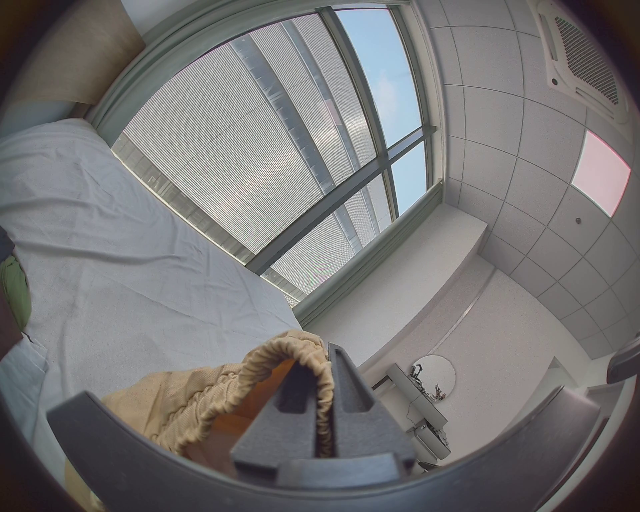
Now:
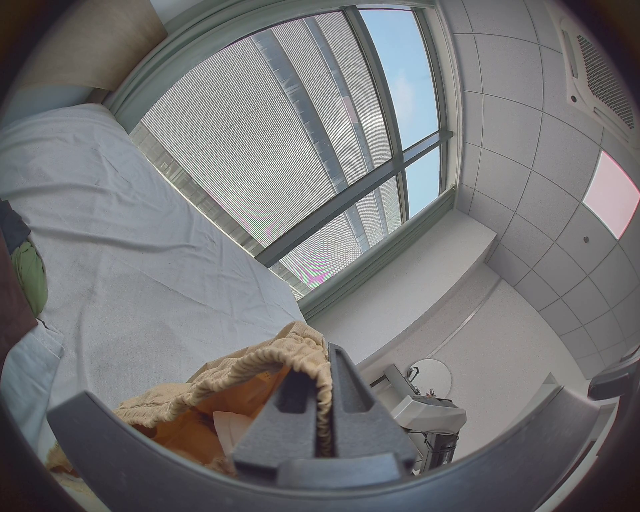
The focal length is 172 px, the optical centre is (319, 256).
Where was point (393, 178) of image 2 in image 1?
[379, 176]
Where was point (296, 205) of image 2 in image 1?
[283, 210]
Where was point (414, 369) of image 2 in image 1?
[417, 366]
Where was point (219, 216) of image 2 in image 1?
[210, 227]
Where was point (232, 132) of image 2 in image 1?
[213, 139]
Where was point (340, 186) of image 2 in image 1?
[328, 189]
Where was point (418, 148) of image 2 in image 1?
[402, 144]
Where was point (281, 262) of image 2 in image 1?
[274, 269]
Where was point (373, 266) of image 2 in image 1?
[366, 266]
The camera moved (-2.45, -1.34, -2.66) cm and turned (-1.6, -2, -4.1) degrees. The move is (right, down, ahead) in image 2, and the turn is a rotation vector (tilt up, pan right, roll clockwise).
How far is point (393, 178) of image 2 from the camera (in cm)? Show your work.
Same point in image 1: (379, 176)
Lens distortion: too large to triangulate
Estimated depth ≈ 158.8 cm
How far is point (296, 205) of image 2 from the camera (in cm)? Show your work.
Same point in image 1: (283, 210)
Lens distortion: small
Corrected for the turn = (283, 210) rotated by (1.6, 2, 4.1) degrees = (293, 203)
Shift in x = 293 - 296 = -3 px, too small to triangulate
Estimated depth ≈ 139.1 cm
